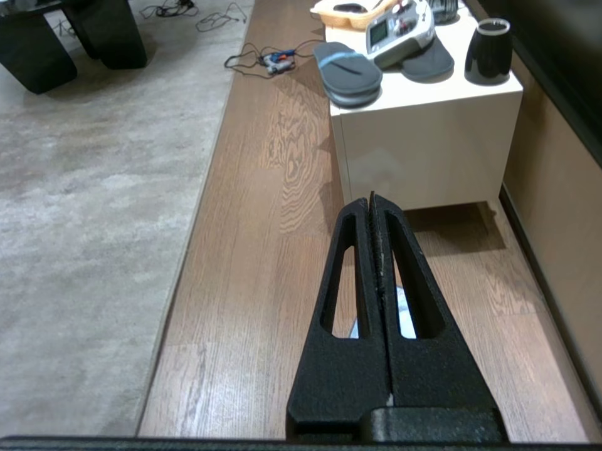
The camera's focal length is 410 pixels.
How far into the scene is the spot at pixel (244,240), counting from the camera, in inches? Somewhere near 46.1 in.
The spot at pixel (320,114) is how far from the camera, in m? Its depth is about 1.556 m.
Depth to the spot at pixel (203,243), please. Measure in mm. Maybe 1187 mm.
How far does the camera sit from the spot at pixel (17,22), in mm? The spot at pixel (17,22) sits about 1826 mm away.
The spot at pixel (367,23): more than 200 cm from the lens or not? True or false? false
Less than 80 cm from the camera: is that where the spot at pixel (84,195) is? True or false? false
